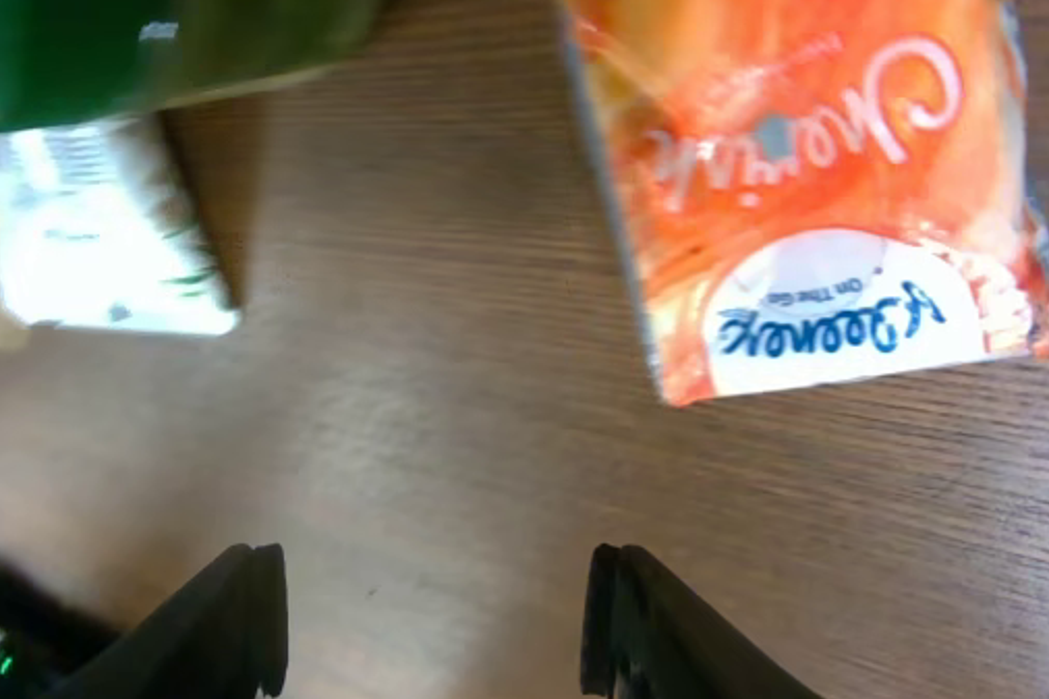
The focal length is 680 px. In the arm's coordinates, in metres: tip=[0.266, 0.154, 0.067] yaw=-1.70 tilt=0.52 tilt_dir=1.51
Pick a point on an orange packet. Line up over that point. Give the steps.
Orange packet: pixel (801, 88)
Going straight down, the gripper lands at: (595, 358)
Error right in the picture ≈ 0.030 m
Error up in the picture ≈ 0.063 m
Picture right, in the arm's axes = (cos(yaw), sin(yaw)) = (cos(-1.70), sin(-1.70)) = (-0.129, -0.992)
Picture up, in the arm's axes = (-sin(yaw), cos(yaw)) = (0.992, -0.129)
Move = error right × picture right + error up × picture up = 0.030 × (-0.129, -0.992) + 0.063 × (0.992, -0.129) = (0.059, -0.038) m
New position = tip + move = (0.266, 0.154) + (0.059, -0.038) = (0.325, 0.116) m
Distance to move = √(0.059² + (-0.038)²) = 0.070 m
Lined up to begin with (within 0.02 m)? 0.070 ≥ 0.02, so no
